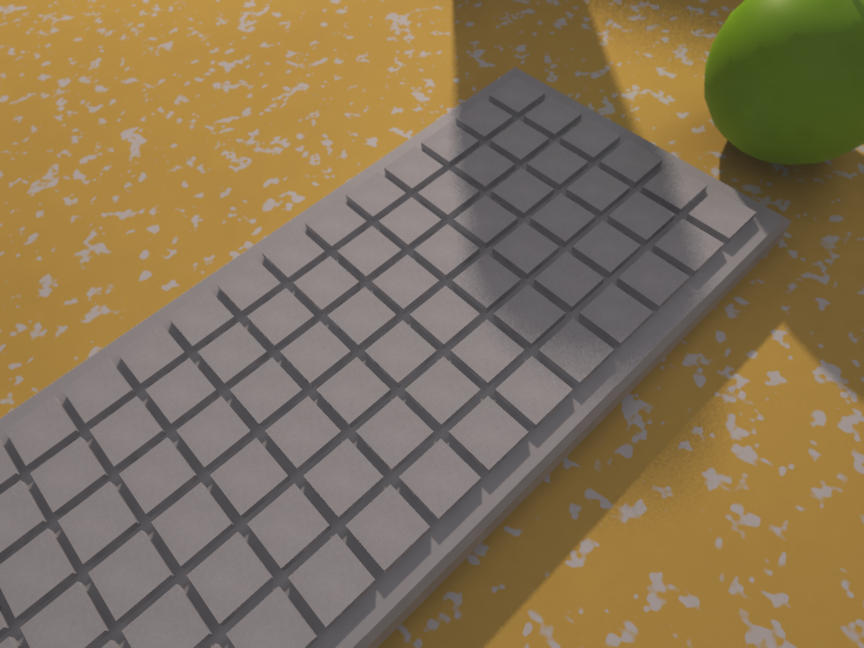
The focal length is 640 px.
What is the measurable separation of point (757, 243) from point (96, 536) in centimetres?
22.1

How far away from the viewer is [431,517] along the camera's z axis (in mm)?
171

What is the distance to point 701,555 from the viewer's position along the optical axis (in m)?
0.174

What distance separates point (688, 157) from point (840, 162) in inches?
2.25

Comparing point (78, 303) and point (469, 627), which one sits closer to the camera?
point (469, 627)

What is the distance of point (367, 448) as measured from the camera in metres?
0.184

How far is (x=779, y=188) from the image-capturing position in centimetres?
24.4

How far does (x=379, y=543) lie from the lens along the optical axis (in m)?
0.166

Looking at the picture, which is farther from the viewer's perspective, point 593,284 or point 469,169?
point 469,169

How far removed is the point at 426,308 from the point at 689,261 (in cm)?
8.7

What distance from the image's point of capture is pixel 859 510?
17.8 centimetres

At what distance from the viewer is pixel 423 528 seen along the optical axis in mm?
167

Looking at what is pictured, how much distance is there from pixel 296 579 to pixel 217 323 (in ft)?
0.286

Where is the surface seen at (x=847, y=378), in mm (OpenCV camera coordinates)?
(130, 17, 199)

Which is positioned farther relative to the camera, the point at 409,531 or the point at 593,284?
the point at 593,284

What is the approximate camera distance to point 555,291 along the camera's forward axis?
20.5cm

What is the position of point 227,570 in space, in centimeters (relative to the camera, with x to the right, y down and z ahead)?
(-5.3, 6.4, 16.5)
